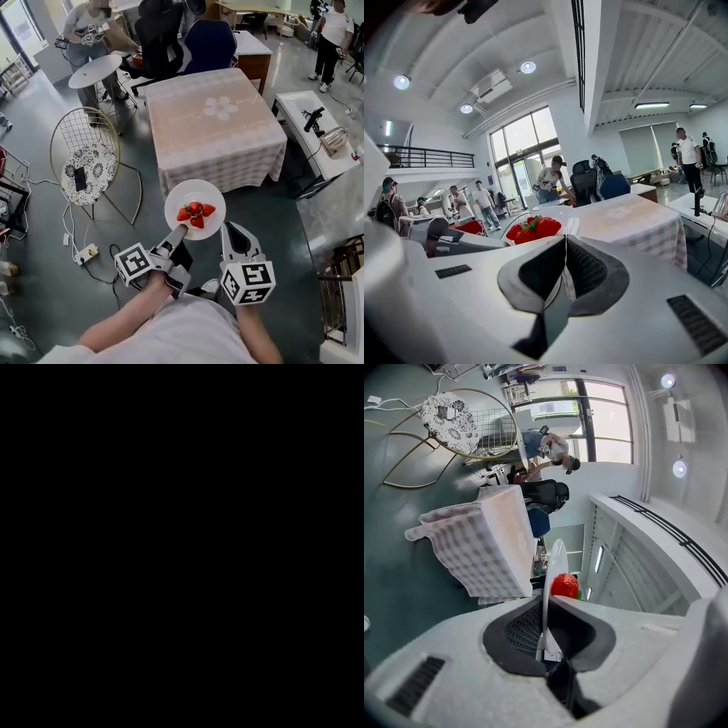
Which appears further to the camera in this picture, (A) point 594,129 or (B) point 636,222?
(A) point 594,129

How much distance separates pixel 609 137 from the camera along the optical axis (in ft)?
11.746

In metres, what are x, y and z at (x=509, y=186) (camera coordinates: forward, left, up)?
(5.332, 1.823, -0.191)

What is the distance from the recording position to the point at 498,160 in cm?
543.8

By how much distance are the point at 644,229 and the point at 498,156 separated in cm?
609.4

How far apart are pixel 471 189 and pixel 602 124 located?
730.9 cm

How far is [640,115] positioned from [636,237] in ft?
16.956

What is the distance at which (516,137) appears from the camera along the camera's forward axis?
5.060 m

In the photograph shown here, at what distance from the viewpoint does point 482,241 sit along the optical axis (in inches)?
5.06

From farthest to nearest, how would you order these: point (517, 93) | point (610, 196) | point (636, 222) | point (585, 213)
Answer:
point (517, 93), point (610, 196), point (585, 213), point (636, 222)

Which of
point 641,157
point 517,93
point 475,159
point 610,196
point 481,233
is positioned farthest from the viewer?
point 475,159

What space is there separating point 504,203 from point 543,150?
3055 millimetres

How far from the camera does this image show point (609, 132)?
3.564 metres

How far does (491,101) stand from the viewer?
429.8 cm

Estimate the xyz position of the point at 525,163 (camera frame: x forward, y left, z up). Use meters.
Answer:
(3.530, 0.671, 0.614)

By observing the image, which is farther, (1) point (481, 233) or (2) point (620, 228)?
(1) point (481, 233)

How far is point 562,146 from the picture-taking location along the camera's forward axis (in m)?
4.196

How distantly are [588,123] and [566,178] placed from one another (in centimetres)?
228.2

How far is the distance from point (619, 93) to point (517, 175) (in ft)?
16.101

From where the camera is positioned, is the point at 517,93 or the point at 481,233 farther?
the point at 517,93

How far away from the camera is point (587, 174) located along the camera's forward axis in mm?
1464

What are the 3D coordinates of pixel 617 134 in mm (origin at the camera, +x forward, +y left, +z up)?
(3474, -2778, 1929)

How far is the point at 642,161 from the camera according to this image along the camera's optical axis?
10.603 ft
